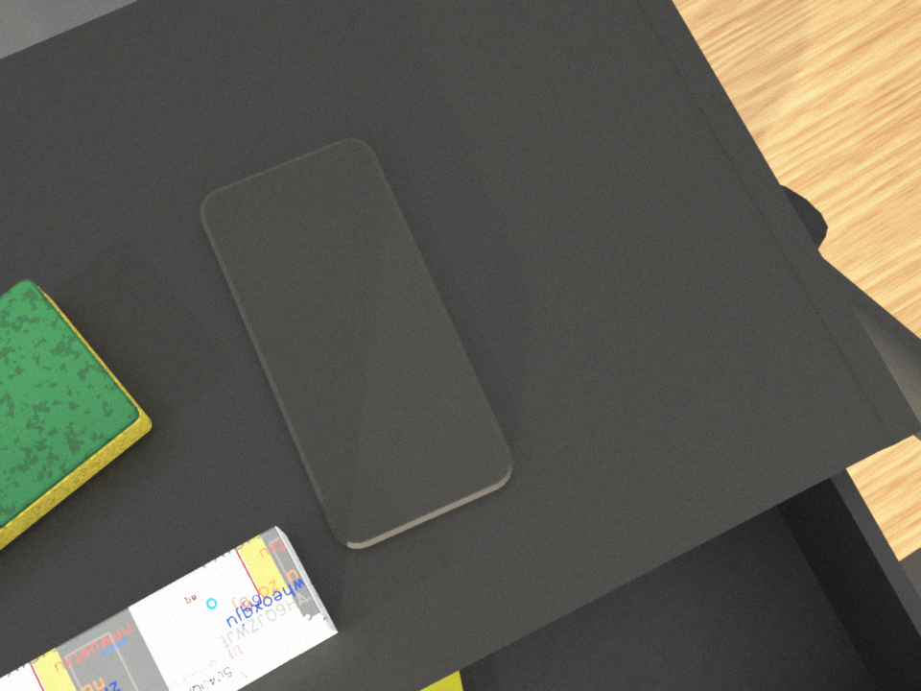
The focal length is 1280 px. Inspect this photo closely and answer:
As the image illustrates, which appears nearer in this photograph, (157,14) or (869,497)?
(157,14)

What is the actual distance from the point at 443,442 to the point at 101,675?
0.151 meters

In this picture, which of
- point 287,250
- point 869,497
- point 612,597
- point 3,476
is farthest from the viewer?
point 869,497

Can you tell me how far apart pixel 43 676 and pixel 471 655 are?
0.156 metres

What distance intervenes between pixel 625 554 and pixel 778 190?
167 mm

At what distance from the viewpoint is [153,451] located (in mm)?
504

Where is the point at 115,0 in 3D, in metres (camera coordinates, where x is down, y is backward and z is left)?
(-0.518, -1.920, 0.518)

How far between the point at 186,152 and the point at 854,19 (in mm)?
945

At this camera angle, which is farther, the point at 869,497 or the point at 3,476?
the point at 869,497

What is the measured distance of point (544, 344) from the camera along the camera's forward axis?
520 millimetres

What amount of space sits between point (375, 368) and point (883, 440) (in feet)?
0.677

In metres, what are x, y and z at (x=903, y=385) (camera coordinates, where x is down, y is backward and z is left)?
(0.023, -0.732, -0.253)

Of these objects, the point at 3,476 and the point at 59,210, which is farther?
the point at 59,210

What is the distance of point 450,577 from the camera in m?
0.497

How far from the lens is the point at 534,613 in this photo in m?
0.495

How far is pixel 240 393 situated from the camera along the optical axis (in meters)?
0.510

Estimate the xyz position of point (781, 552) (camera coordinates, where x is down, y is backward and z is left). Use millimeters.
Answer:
(102, -629, -158)

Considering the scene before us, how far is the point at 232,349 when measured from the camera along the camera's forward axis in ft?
1.688

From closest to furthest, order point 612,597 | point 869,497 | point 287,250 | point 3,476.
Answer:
point 3,476 < point 287,250 < point 612,597 < point 869,497

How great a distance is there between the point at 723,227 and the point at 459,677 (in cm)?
23.9

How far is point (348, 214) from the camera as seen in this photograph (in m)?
0.521

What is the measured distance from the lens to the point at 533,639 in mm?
615

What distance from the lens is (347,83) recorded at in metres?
0.543
